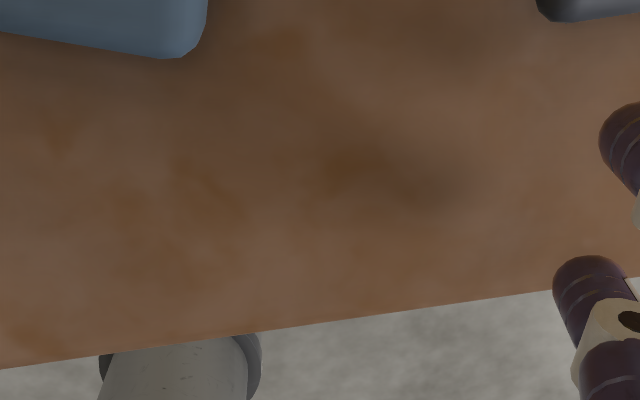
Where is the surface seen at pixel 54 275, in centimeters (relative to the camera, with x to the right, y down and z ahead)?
(-11.6, 3.3, 26.1)

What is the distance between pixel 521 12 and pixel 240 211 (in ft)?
0.44

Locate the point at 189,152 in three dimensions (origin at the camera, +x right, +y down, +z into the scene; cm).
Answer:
(-5.2, -1.9, 23.8)

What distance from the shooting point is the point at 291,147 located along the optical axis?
0.24 m

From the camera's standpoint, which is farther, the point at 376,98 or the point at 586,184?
the point at 586,184

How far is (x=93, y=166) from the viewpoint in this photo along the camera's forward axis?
9.39 inches

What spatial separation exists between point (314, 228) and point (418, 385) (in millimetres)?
1235

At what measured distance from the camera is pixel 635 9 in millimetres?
191

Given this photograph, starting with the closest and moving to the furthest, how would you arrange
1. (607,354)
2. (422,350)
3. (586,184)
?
(607,354) → (586,184) → (422,350)

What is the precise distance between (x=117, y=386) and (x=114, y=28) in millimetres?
363

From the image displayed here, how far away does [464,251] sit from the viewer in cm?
26.6

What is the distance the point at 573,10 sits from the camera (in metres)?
0.19

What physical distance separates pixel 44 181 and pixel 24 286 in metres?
0.05

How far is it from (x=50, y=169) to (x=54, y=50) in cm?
4.8

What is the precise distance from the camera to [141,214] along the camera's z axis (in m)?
0.25

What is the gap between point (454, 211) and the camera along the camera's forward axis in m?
0.26

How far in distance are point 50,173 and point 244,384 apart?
1.130 ft

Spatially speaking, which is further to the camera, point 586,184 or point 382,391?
point 382,391

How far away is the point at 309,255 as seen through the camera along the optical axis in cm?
26.3

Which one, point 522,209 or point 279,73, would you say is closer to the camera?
point 279,73

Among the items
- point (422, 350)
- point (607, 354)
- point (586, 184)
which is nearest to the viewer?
point (607, 354)

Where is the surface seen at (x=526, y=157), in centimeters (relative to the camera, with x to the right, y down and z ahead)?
(8.5, -1.8, 24.6)

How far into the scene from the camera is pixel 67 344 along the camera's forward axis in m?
0.28
